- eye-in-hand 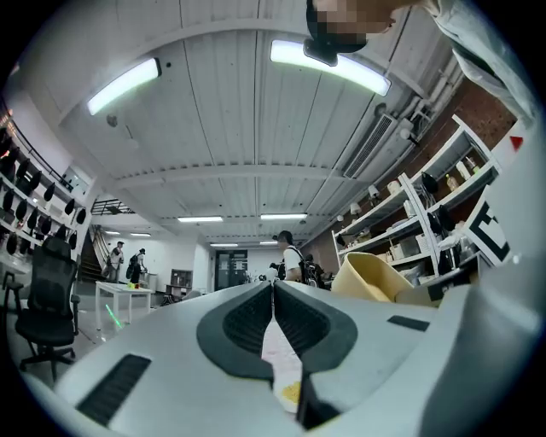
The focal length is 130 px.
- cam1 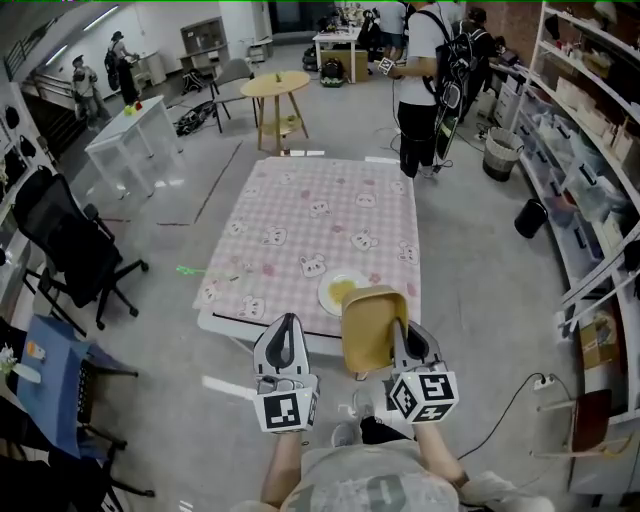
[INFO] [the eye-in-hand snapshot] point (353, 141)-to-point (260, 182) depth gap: 0.90 m
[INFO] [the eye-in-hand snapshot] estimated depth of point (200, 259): 4.80 m
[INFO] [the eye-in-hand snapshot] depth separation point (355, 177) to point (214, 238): 3.04 m
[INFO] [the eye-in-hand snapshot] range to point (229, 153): 1.98 m
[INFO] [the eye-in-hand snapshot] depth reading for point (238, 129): 1.61 m
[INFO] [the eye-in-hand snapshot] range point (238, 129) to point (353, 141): 1.90 m
